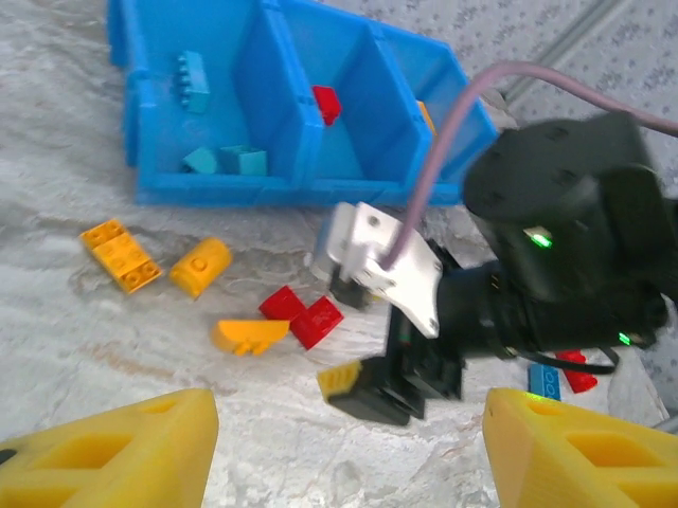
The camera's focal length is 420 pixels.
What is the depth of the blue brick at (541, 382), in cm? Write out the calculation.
Actual size: about 3.8 cm
Edge pixels: (529, 382), (558, 382)
Size in the image = 558 - 529 = 29 px
Distance = focal length * actual size / size in the image = 420 * 3.8 / 29 = 55.0 cm
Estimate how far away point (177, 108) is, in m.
0.46
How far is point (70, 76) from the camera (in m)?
0.42
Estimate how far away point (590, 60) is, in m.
0.84
